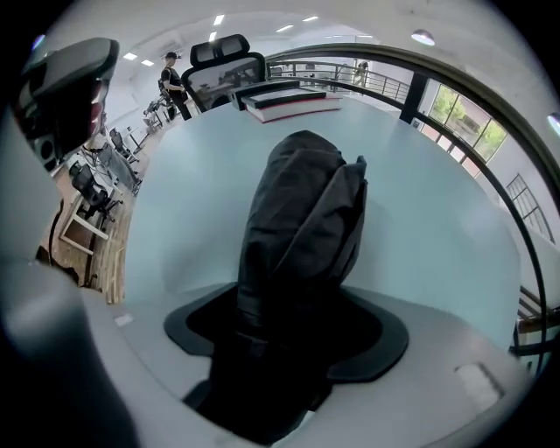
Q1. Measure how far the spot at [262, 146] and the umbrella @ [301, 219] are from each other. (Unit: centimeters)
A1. About 17.0 centimeters

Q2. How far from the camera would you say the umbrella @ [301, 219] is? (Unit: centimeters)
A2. About 8.8 centimeters

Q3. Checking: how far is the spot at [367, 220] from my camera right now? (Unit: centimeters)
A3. About 12.4 centimeters

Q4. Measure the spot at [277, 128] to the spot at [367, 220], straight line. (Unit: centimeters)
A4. About 22.8 centimeters

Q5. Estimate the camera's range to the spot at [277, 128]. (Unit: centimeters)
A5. About 22.6 centimeters

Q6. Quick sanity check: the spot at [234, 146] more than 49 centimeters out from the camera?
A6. No

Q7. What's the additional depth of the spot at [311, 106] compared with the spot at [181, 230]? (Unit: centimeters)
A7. About 13.3 centimeters

